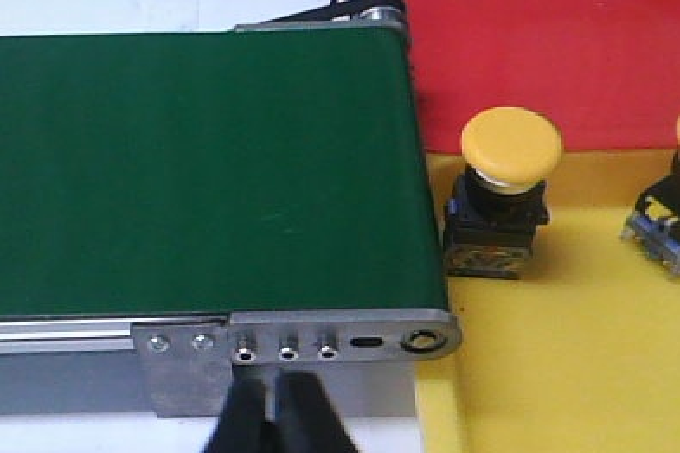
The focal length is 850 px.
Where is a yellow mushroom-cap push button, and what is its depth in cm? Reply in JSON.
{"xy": [511, 146], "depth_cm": 32.6}
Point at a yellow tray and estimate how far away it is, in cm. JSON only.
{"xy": [627, 417], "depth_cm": 33.6}
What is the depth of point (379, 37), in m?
0.378
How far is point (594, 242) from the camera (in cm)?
39.0
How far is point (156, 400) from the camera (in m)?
0.333
